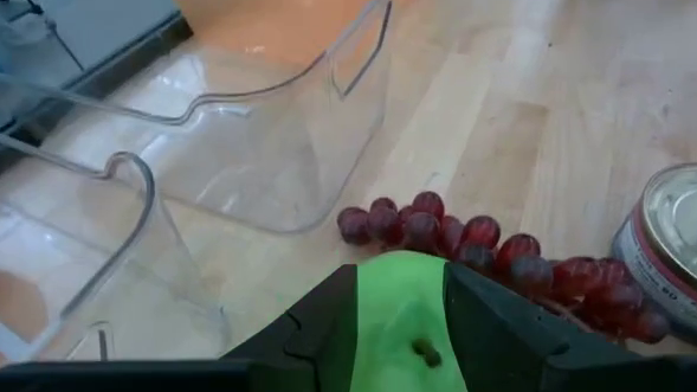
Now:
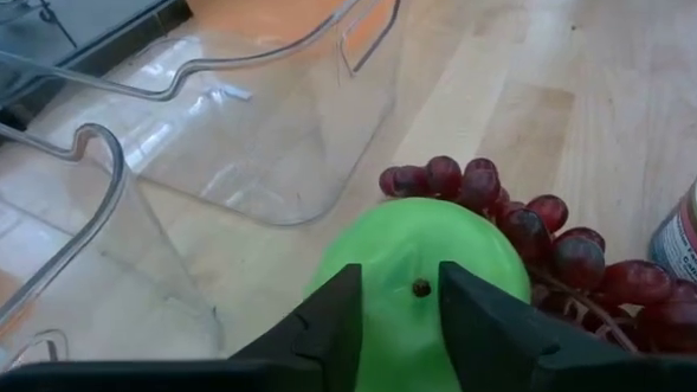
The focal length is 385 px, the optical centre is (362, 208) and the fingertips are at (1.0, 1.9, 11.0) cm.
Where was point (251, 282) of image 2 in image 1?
[254, 284]
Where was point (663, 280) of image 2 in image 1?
[597, 273]
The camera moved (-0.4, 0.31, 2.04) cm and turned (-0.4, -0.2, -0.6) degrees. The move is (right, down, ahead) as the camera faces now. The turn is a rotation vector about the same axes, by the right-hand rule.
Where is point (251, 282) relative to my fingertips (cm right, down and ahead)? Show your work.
In image 1: (254, 284)
Lens distortion: small
Without the rotation = (254, 284) rotated by (0.4, 0.2, 0.6) degrees = (255, 280)
Disparity in x = 255 − 251 = 4 px, too small to triangulate
Estimated depth ≈ 18.5 cm
Right of the camera = (x − centre x) × depth ÷ focal length = (251 − 362) × 18.5 ÷ 385 = -5.3 cm
Down from the camera = (y − centre y) × depth ÷ focal length = (282 − 208) × 18.5 ÷ 385 = 3.6 cm
From the fingertips = (right, down, depth) − fingertips = (-5.3, 3.6, 18.5) − (1.0, 1.9, 11.0) = (-6.3, 1.7, 7.5) cm
Is that point where the fingertips would close? no
